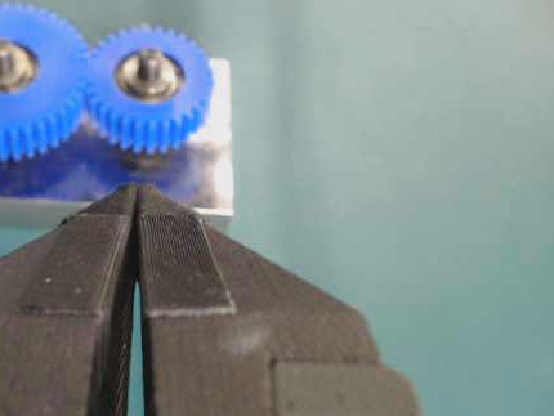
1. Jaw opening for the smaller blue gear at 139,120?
5.8 cm
